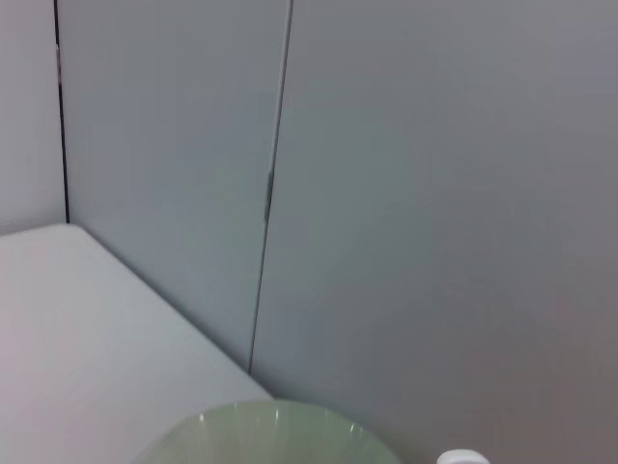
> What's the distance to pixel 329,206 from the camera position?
18.9in.
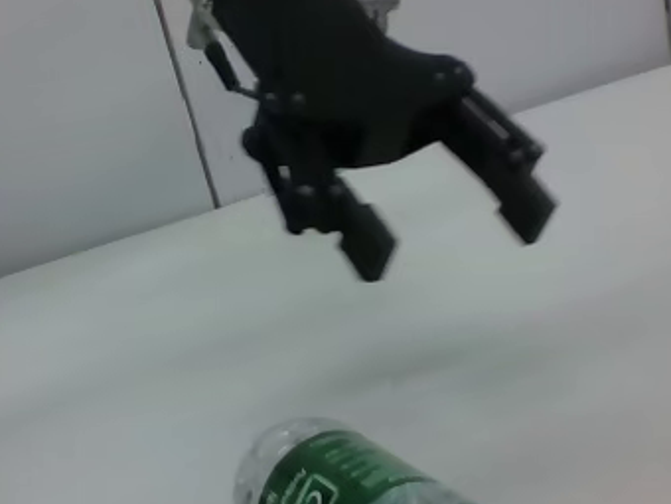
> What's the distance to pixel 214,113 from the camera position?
36.4in.
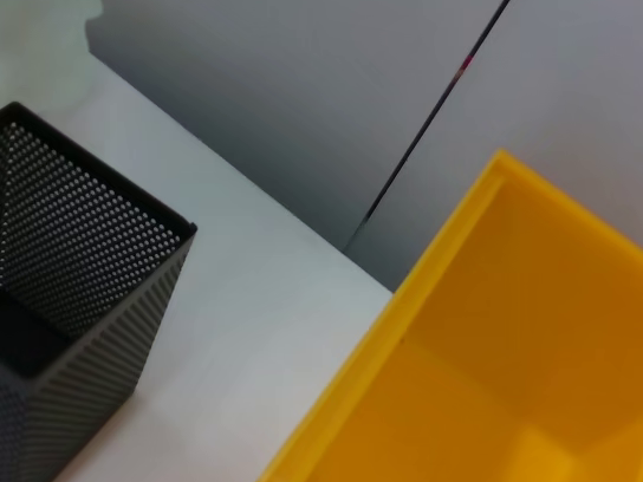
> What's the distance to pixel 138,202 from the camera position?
9.4in.
